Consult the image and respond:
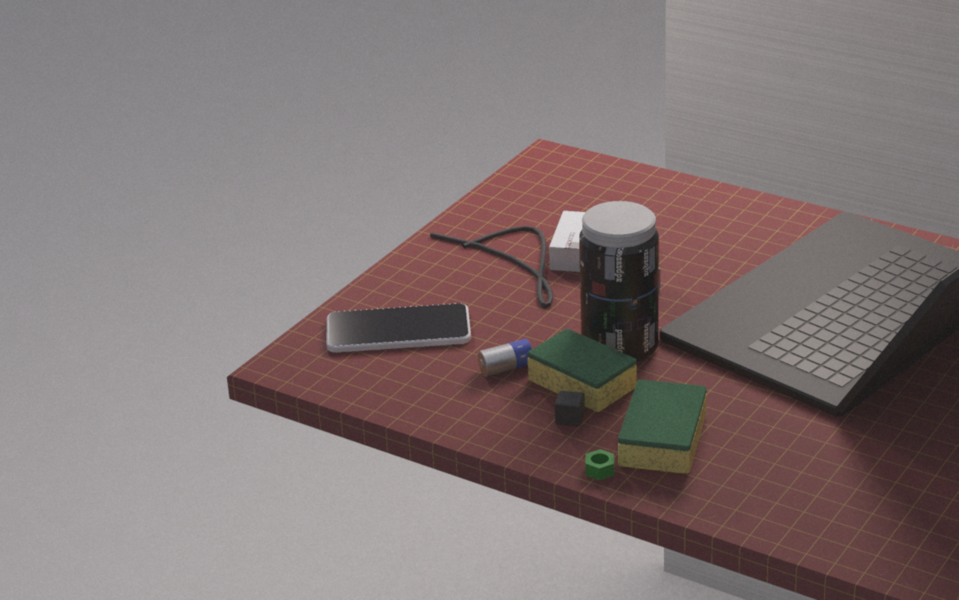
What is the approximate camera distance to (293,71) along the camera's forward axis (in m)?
4.833

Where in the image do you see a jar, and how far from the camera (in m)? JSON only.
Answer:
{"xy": [619, 277], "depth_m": 1.916}

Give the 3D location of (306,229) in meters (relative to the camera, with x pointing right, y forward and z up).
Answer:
(-0.359, 4.143, 0.145)

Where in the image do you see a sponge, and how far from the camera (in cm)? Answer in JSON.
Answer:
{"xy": [582, 368], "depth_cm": 190.9}

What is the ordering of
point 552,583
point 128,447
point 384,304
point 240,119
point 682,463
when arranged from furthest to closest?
point 240,119
point 128,447
point 552,583
point 384,304
point 682,463

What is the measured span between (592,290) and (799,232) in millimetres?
353

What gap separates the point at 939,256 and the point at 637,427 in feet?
1.539

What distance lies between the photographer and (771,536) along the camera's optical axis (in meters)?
1.728

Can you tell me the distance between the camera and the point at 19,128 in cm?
462.5

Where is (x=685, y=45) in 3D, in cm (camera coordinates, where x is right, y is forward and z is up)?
(27.4, 265.8, 33.8)

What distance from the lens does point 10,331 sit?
12.616ft

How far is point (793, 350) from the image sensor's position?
1957 mm

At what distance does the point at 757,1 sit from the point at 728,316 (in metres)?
0.687

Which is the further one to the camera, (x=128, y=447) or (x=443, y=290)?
(x=128, y=447)

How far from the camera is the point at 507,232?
2210mm

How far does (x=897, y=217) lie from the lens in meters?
2.601

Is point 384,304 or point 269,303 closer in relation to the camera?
point 384,304

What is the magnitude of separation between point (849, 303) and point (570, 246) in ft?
0.984

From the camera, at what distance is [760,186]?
2696mm
